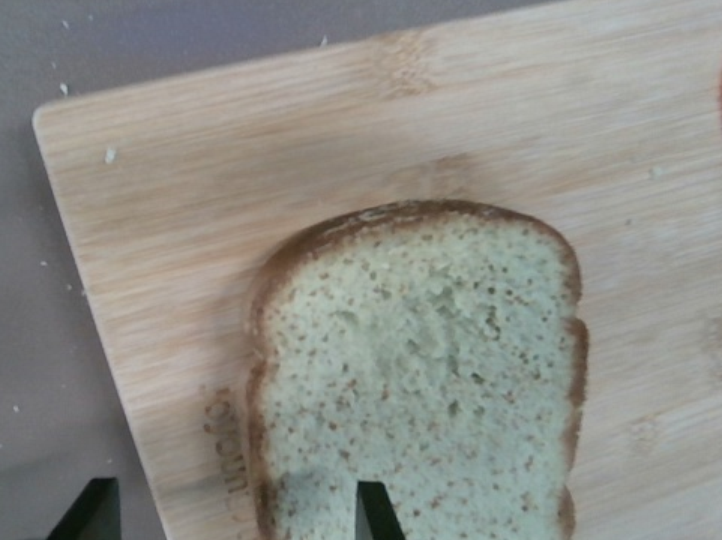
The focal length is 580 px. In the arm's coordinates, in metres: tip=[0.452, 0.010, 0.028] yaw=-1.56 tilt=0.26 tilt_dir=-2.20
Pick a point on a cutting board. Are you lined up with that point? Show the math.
Cutting board: pixel (568, 113)
Going straight down, the gripper lands at: (230, 466)
Error right in the picture: about 0.105 m
Error up in the picture: about 0.107 m
Picture right, in the arm's axes = (cos(yaw), sin(yaw)) = (cos(-1.56), sin(-1.56)) = (0.011, -1.000)
Picture up, in the arm's axes = (-sin(yaw), cos(yaw)) = (1.000, 0.011)
Move = error right * picture right + error up * picture up = 0.105 * (0.011, -1.000) + 0.107 * (1.000, 0.011) = (0.108, -0.104) m
New position = tip + move = (0.452, 0.010) + (0.108, -0.104) = (0.560, -0.094) m
Length of the move = sqrt(0.108^2 + (-0.104)^2) = 0.150 m
Lined up (within 0.02 m)? 0.150 >= 0.02, so no
